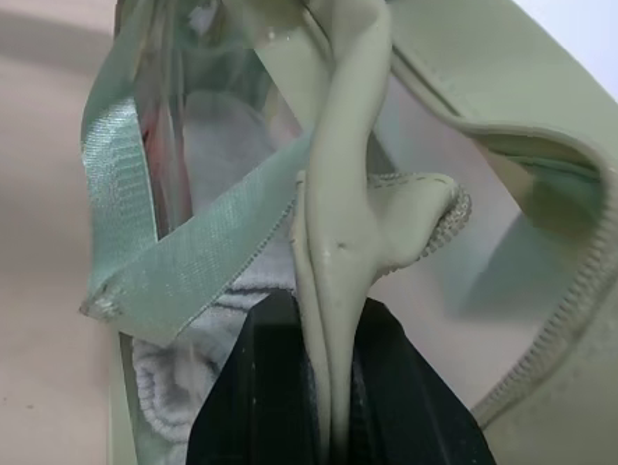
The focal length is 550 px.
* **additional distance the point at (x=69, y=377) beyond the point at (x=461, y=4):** 2.4 inches
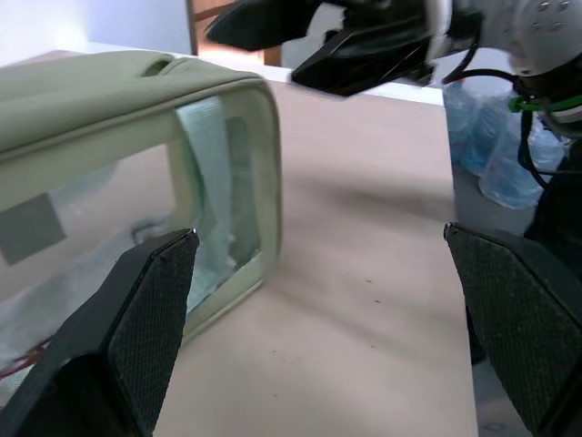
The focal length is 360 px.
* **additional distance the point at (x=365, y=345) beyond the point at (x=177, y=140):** 2.5 inches
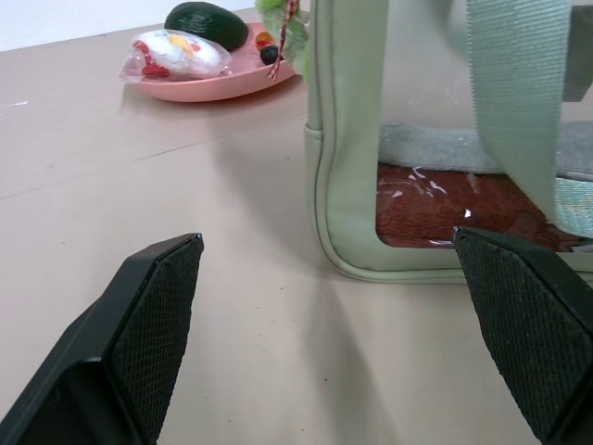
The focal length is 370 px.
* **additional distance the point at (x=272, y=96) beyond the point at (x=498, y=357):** 10.9 inches
